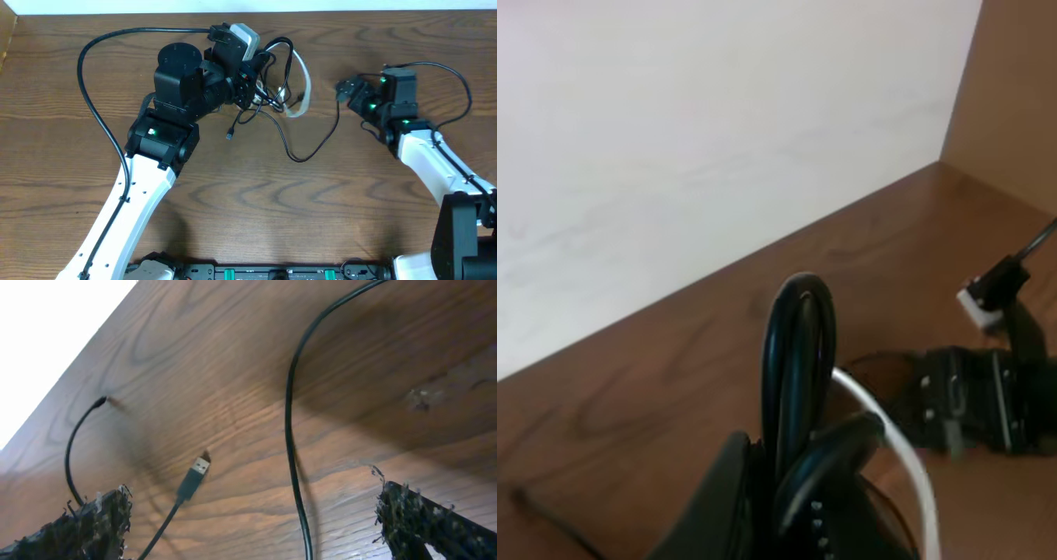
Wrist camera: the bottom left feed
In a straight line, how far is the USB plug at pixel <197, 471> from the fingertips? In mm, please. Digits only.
159
